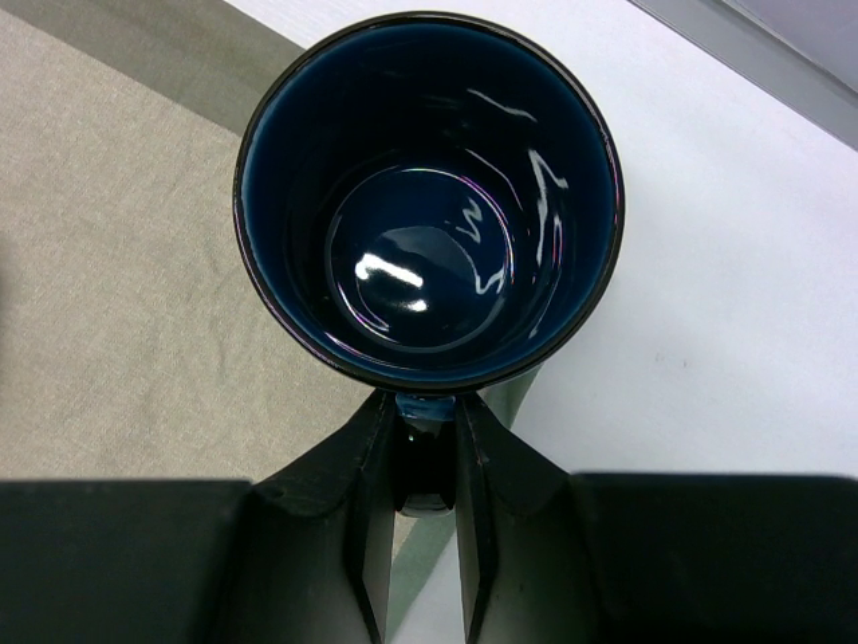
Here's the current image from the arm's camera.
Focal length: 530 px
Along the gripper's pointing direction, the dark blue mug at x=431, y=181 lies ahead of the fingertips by 5.2 cm.
